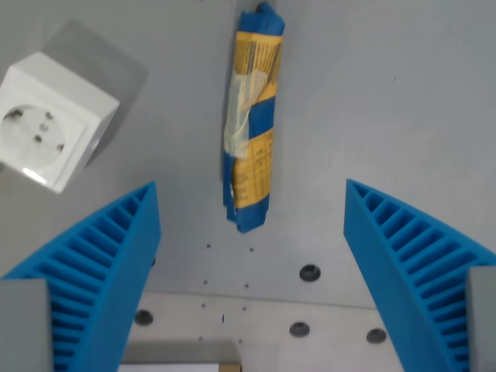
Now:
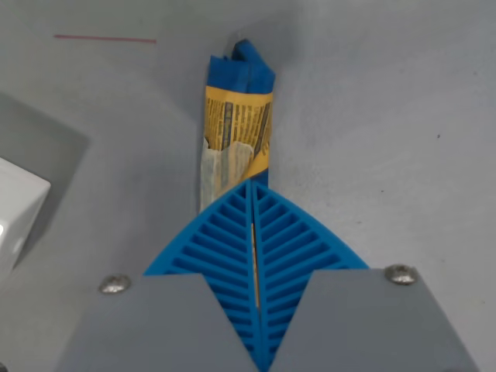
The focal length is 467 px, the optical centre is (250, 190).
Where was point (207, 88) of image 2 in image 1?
[238, 33]
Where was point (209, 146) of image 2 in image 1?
[237, 73]
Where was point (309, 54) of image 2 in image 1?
[308, 14]
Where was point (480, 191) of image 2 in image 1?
[425, 121]
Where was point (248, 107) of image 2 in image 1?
[266, 45]
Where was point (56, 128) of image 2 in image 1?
[127, 60]
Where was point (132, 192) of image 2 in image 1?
[176, 112]
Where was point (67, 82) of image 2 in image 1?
[137, 27]
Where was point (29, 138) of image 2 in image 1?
[107, 67]
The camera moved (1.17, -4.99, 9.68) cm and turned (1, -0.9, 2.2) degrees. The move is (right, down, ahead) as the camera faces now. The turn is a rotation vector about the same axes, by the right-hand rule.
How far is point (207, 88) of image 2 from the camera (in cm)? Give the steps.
Same point in image 1: (238, 33)
Lens distortion: small
Corrected for the turn = (238, 33) rotated by (-1, 0.9, -2.2) degrees = (240, 43)
Shift in y = 43 - 88 = -45 px
Pixels from centre = 43 - 190 = -147 px
Depth = (focal length * move down - pixels from centre * move ahead) / shift = (467 * (-4.99) - (-147) * 9.68) / (-45) = (-2330.33 - (-1422.96)) / (-45) = -907.37 / (-45) = 20.2 cm
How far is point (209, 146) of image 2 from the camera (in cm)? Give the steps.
Same point in image 1: (237, 73)
Lens distortion: small
Corrected for the turn = (237, 73) rotated by (-1, 0.9, -2.2) degrees = (240, 82)
Shift in y = 82 - 146 = -64 px
Pixels from centre = 82 - 190 = -108 px
Depth = (focal length * move down - pixels from centre * move ahead) / shift = (467 * (-4.99) - (-108) * 9.68) / (-64) = (-2330.33 - (-1045.44)) / (-64) = -1284.89 / (-64) = 20.1 cm
